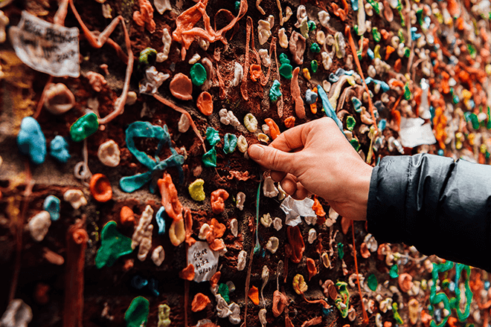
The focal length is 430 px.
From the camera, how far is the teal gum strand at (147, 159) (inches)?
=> 17.0 in
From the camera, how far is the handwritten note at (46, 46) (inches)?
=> 14.4 in
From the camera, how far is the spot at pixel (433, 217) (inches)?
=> 17.9 in
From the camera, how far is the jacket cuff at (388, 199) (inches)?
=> 18.3 in
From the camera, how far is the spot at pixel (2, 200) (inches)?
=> 13.4 in
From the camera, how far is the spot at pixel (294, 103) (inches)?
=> 23.3 in
